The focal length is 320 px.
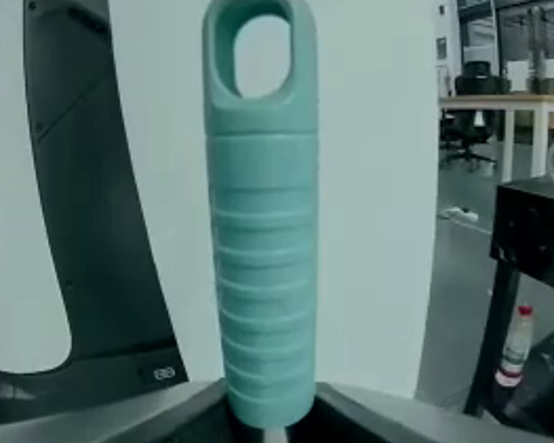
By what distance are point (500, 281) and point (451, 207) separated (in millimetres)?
1664

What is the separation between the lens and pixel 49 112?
0.478 metres

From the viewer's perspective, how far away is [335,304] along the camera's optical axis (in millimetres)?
218

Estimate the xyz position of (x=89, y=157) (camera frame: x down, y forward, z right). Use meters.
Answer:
(-0.116, 0.520, -0.338)

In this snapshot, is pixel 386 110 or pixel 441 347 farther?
pixel 441 347

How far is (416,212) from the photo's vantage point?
220 mm

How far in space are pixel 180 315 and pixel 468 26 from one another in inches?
285.58

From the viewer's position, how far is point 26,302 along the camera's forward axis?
53.4cm

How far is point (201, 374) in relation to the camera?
0.205 m

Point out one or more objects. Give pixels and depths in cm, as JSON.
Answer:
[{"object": "teal grip", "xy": [253, 235], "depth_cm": 8.1}]

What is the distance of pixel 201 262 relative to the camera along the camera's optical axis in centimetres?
18.2

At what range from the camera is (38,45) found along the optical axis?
0.443m

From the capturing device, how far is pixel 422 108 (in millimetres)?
199

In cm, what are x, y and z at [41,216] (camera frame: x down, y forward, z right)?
(-1.0, 51.2, -43.8)

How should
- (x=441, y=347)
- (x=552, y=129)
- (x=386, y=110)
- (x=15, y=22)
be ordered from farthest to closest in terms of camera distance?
1. (x=552, y=129)
2. (x=441, y=347)
3. (x=15, y=22)
4. (x=386, y=110)

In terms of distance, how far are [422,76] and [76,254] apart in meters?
0.615

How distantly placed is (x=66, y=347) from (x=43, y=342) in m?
0.053

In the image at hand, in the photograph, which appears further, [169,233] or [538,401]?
[538,401]
